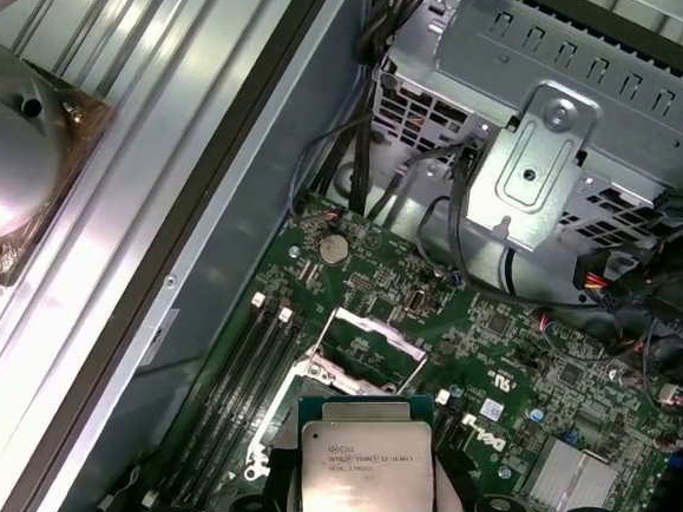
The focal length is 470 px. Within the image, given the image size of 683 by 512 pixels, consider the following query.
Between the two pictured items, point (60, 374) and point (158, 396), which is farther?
point (60, 374)

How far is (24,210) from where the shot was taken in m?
0.335

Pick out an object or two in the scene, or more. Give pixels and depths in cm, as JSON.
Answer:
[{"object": "green board", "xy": [484, 367], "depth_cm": 31.5}]

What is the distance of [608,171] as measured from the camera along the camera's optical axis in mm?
248

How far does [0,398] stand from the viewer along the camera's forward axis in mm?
342

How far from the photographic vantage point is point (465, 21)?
0.257 meters

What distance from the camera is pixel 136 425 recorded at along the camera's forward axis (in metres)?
0.256

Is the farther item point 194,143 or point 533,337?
point 194,143

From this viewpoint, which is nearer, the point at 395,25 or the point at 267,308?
the point at 395,25

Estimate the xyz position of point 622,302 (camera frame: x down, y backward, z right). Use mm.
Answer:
(24, -235, 141)

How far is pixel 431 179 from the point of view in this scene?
1.131 ft

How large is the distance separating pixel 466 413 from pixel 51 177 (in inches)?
13.24

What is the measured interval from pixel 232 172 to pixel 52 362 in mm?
267

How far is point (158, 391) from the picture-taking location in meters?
0.251

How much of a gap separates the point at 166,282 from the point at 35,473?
0.277 feet

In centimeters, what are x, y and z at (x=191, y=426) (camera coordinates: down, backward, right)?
(11.6, -31.1, -10.2)

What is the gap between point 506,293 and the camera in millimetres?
314

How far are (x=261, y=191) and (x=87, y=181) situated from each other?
0.191 m
